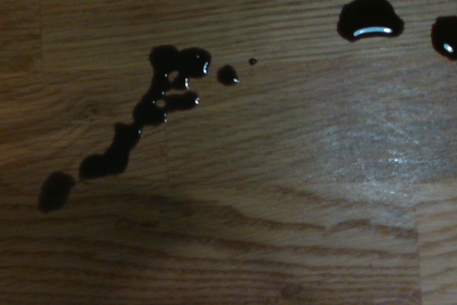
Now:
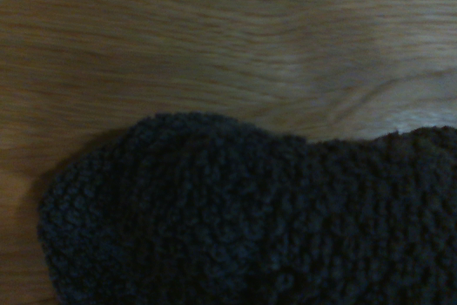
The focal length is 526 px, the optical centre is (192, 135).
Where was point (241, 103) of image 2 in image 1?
out of view
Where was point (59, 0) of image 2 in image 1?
out of view
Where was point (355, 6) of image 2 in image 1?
out of view
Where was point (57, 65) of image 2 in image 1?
out of view
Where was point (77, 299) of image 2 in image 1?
out of view
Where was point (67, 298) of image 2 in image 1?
out of view
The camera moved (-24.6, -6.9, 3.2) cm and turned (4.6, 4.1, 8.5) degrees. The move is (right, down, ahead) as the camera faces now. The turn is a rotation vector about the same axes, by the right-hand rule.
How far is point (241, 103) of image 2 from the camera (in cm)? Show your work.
Same point in image 1: out of view, so can't triangulate
Depth ≈ 17.1 cm
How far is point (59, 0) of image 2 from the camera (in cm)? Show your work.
Same point in image 1: out of view, so can't triangulate
Depth ≈ 17.0 cm
